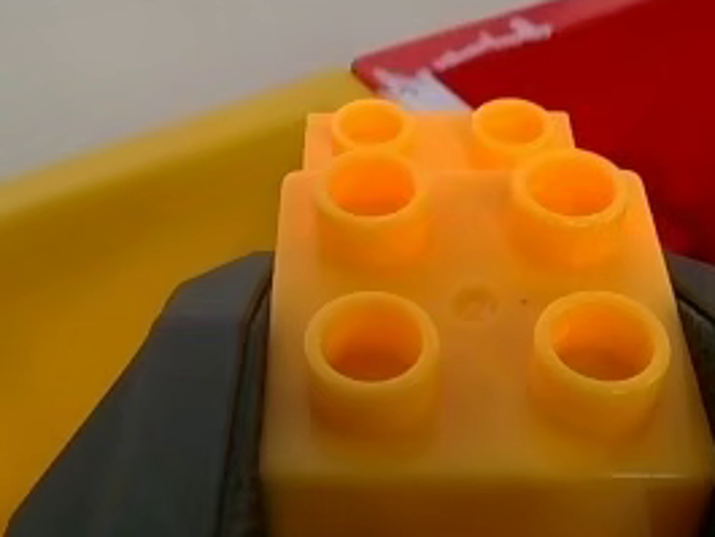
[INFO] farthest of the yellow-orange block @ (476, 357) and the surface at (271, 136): the surface at (271, 136)
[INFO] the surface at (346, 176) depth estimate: 8.9cm
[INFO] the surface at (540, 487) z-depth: 7.3cm
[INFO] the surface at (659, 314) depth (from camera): 8.3cm
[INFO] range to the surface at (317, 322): 7.6cm
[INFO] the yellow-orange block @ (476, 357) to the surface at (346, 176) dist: 2.0cm
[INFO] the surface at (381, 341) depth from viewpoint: 7.9cm
